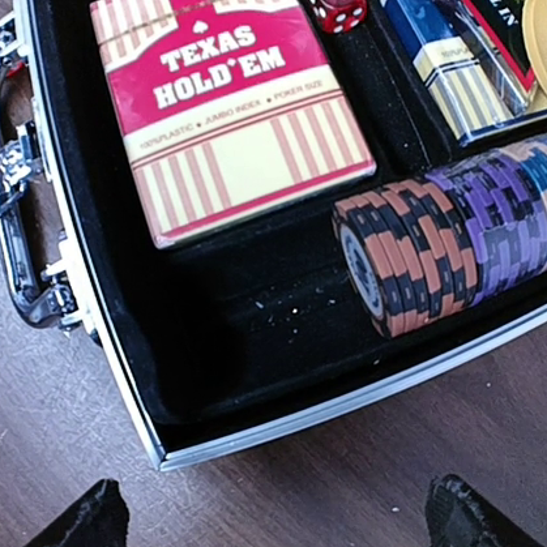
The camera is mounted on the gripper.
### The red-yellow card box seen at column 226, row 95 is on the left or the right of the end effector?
Left

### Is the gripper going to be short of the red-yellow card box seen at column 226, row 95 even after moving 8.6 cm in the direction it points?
No

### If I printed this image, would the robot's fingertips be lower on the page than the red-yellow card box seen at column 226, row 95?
Yes

